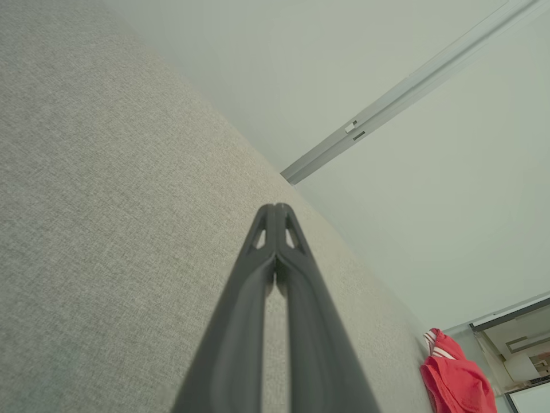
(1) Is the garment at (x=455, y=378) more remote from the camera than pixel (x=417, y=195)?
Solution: no
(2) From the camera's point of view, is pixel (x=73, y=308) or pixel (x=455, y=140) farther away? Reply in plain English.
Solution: Measured from the camera, the farther of pixel (x=455, y=140) and pixel (x=73, y=308) is pixel (x=455, y=140).
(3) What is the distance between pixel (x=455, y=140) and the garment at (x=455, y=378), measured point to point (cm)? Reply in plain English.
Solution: The segment joining pixel (x=455, y=140) and the garment at (x=455, y=378) has a length of 58.4 centimeters.
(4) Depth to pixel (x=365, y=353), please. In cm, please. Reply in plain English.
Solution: Seen from the camera, pixel (x=365, y=353) lies at a depth of 36.6 centimeters.
